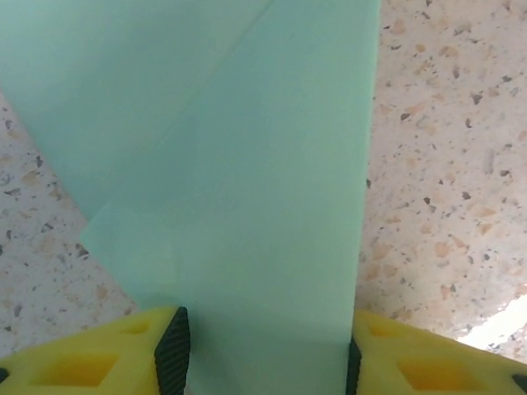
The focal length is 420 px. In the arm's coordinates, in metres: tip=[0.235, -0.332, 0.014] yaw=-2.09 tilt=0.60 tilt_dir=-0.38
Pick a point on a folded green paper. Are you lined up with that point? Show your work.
Folded green paper: at (230, 164)
Spot straight below the gripper: (258, 324)
Error right in the picture ≈ -0.007 m
Error up in the picture ≈ 0.038 m
Picture right, in the arm's axes = (cos(yaw), sin(yaw)) = (cos(-2.09), sin(-2.09)) = (-0.496, -0.868)
Picture up, in the arm's axes = (-sin(yaw), cos(yaw)) = (0.868, -0.496)
Move = error right × picture right + error up × picture up = -0.007 × (-0.496, -0.868) + 0.038 × (0.868, -0.496) = (0.036, -0.013) m
Target = tip + move = (0.235, -0.332) + (0.036, -0.013) = (0.271, -0.345) m
Length of the move = √(0.036² + (-0.013)²) = 0.038 m
Lined up (within 0.02 m)? 0.038 ≥ 0.02, so no
